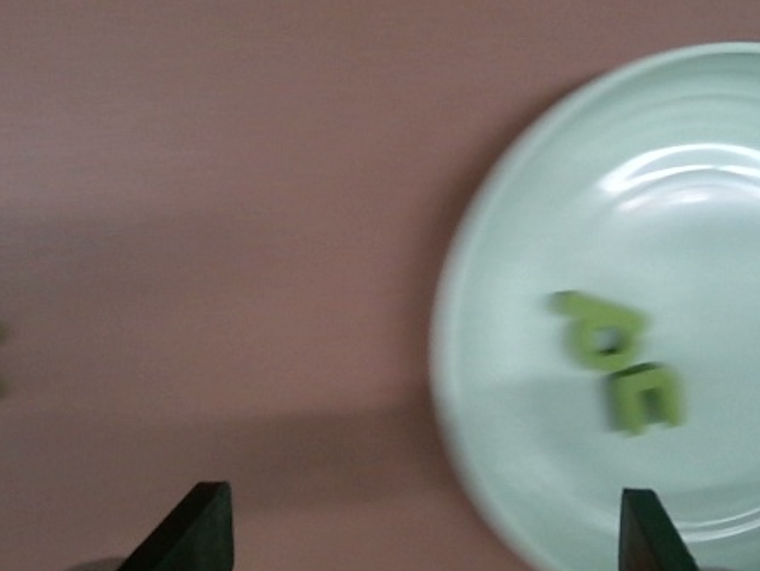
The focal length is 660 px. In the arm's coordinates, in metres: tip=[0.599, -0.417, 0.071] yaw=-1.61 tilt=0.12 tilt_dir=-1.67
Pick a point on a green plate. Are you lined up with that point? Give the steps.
Green plate: at (757, 198)
Where the gripper would land: (416, 421)
Offset right in the image ≈ 0.125 m
Offset up in the image ≈ 0.078 m
Image right, in the arm's axes = (cos(yaw), sin(yaw)) = (cos(-1.61), sin(-1.61)) = (-0.039, -0.999)
Image up, in the arm's axes = (-sin(yaw), cos(yaw)) = (0.999, -0.039)
Move = offset right × image right + offset up × image up = 0.125 × (-0.039, -0.999) + 0.078 × (0.999, -0.039) = (0.073, -0.128) m
Goal = tip + move = (0.599, -0.417) + (0.073, -0.128) = (0.672, -0.545) m
Length of the move = √(0.073² + (-0.128)²) = 0.147 m
Lined up (within 0.02 m)? 0.147 ≥ 0.02, so no
